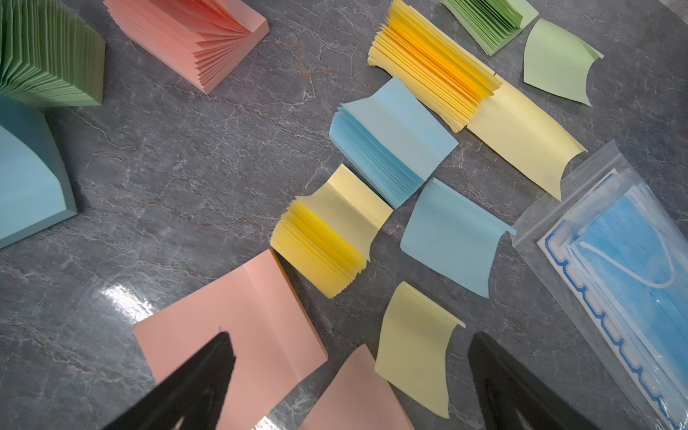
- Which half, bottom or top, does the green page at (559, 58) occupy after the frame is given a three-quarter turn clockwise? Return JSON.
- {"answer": "top"}
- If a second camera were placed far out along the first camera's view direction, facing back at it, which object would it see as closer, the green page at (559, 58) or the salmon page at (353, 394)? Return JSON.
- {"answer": "the green page"}
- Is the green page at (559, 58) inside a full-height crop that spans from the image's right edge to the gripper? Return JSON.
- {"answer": "yes"}
